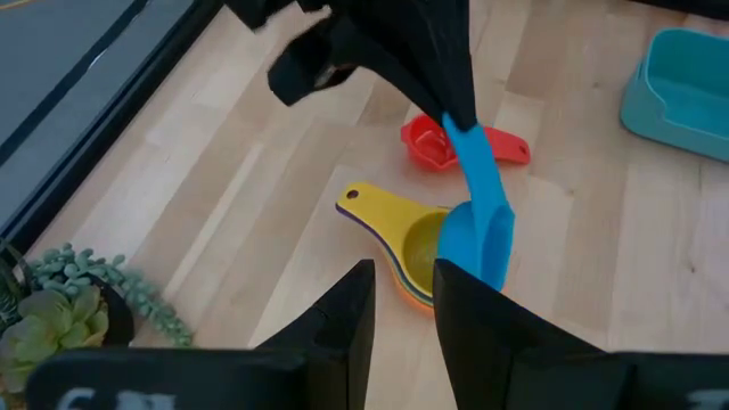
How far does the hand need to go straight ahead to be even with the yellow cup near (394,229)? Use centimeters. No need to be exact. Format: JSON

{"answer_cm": 16}

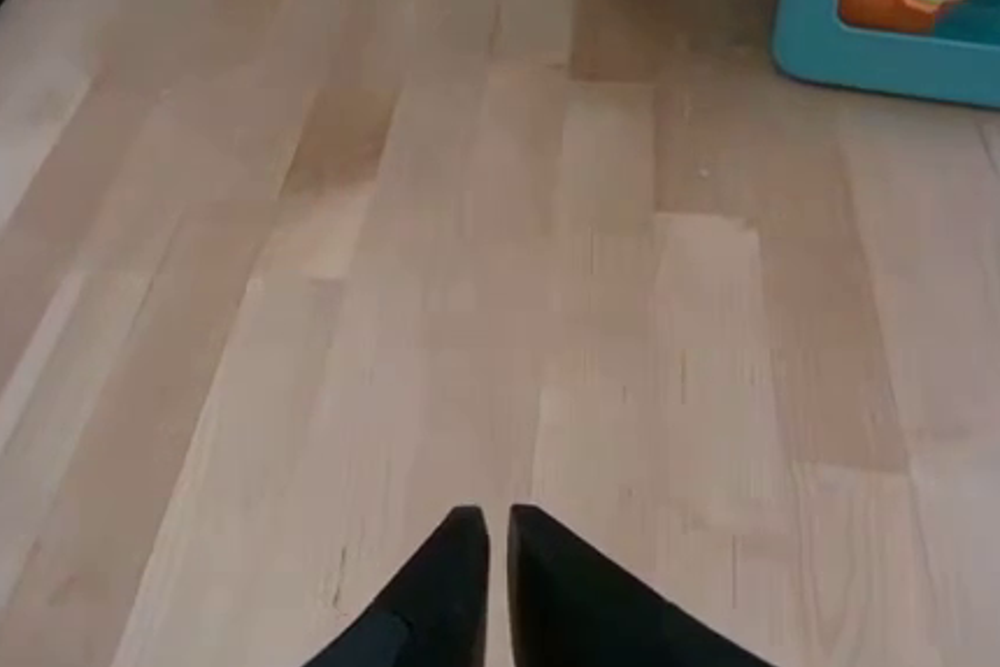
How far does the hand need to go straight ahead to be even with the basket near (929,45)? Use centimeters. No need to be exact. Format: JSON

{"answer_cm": 30}

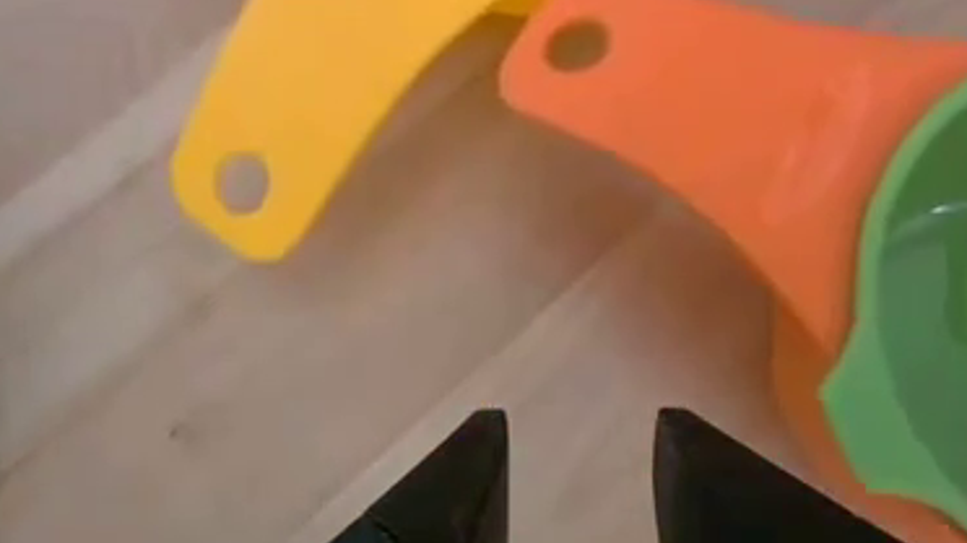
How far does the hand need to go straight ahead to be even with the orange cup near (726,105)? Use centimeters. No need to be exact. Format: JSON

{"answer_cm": 3}

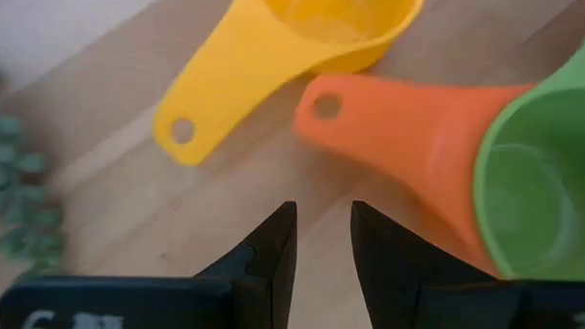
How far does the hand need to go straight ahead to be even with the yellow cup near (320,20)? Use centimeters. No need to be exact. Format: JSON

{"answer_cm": 8}

